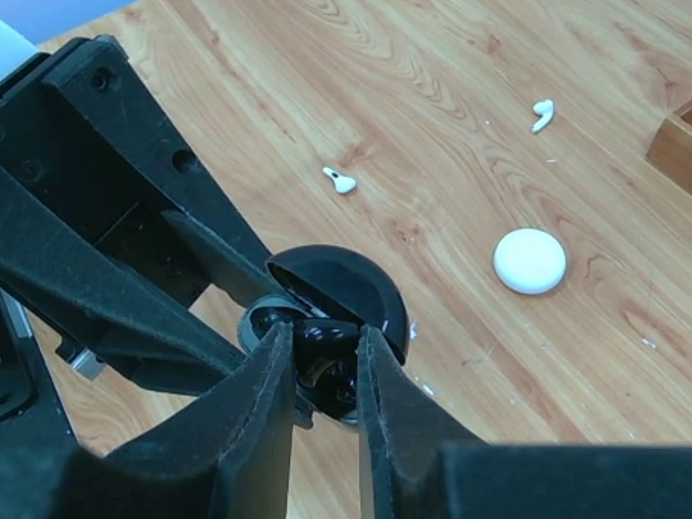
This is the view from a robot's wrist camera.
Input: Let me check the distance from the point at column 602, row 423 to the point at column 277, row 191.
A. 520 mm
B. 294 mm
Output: B.
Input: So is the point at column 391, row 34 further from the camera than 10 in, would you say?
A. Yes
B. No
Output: A.
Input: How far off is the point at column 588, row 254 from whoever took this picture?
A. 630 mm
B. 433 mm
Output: B.
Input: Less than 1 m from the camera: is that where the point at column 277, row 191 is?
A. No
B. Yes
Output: B.
